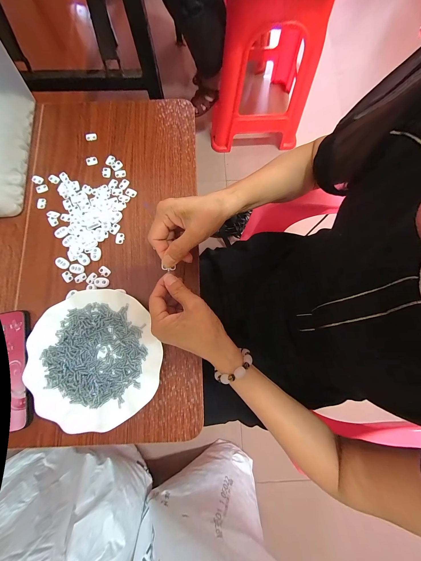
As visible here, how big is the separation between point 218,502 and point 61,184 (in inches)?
32.95

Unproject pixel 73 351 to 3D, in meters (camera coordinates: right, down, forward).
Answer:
(-0.198, 0.103, 0.301)

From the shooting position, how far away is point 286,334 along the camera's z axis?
0.42 meters

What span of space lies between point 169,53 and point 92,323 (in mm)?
1545

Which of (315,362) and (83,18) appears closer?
(315,362)

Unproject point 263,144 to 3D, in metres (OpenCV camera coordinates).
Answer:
(0.255, -0.659, 1.006)

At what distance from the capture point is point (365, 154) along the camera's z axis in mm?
227

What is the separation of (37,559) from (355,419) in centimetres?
60.0

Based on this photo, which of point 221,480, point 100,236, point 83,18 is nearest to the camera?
point 100,236

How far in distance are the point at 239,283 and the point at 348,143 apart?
293mm

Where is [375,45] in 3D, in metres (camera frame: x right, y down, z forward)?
(1.209, -1.719, 1.524)

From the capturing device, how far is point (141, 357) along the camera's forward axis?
0.986ft

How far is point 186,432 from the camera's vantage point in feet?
0.98

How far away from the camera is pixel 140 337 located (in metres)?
0.31

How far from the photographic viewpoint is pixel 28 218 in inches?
13.89

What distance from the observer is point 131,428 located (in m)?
0.30

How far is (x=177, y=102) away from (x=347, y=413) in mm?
670

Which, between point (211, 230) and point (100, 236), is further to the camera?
point (100, 236)

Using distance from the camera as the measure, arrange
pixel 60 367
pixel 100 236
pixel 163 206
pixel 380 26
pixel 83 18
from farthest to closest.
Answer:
pixel 380 26, pixel 83 18, pixel 100 236, pixel 60 367, pixel 163 206

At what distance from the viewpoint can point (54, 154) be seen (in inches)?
14.69

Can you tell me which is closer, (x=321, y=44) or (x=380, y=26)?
(x=321, y=44)

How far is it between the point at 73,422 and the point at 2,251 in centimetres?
29.3

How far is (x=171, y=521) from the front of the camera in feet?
1.67
